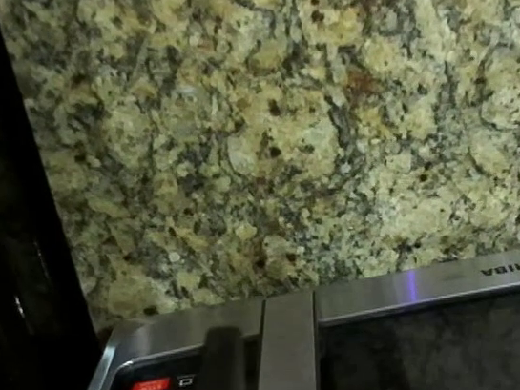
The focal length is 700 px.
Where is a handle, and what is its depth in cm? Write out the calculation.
Position in the image: (290, 367)
Opposite edges: (258, 378), (317, 376)
Size in pixels = √((317 - 258)² + (378 - 376)²) = 59 px
True size ≈ 2.5 cm
Distance from the camera = focal length × true size / size in pixels = 700 × 2.5 / 59 = 29.7 cm
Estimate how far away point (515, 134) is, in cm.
42.0
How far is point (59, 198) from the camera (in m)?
0.43
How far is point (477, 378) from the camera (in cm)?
33.4
